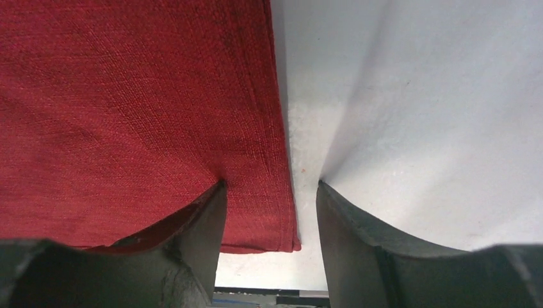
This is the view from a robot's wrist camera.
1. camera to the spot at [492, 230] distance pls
19.1 cm
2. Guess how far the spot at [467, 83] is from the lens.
9.3 cm
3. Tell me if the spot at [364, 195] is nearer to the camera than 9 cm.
nope
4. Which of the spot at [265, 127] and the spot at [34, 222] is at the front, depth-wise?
the spot at [265, 127]
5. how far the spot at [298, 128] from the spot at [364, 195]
7.0 cm
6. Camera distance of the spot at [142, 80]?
9.2 cm
